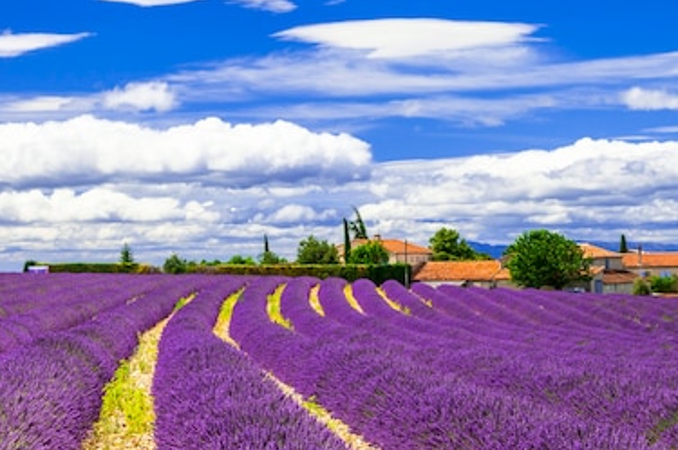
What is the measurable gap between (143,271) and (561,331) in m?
45.5

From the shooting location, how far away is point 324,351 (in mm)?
11296

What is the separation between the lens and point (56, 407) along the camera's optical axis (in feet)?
22.9

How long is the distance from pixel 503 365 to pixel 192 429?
484cm

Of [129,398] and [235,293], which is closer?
[129,398]

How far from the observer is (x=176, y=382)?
337 inches

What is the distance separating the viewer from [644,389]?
24.9 feet

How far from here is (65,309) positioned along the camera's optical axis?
19871 mm

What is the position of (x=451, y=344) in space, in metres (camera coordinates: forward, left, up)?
(13.49, -1.51, -1.61)

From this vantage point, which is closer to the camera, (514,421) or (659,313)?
(514,421)

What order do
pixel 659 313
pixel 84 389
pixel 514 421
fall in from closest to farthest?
1. pixel 514 421
2. pixel 84 389
3. pixel 659 313

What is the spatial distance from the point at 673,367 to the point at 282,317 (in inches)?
564

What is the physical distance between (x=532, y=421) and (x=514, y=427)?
0.20 m

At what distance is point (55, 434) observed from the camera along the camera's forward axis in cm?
619

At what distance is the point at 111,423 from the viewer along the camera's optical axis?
879 centimetres

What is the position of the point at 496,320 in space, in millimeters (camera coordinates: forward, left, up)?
(25180, -3959, -2418)

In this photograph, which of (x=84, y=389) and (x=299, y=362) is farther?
(x=299, y=362)

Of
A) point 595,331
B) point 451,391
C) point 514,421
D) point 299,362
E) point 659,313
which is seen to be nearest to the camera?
point 514,421

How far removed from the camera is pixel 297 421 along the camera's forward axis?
567cm

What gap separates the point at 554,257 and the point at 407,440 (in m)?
57.1

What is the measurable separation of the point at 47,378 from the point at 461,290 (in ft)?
105

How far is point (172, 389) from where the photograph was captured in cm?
819

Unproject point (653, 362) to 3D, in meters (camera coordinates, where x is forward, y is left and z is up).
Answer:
(11.68, -3.68, -1.61)
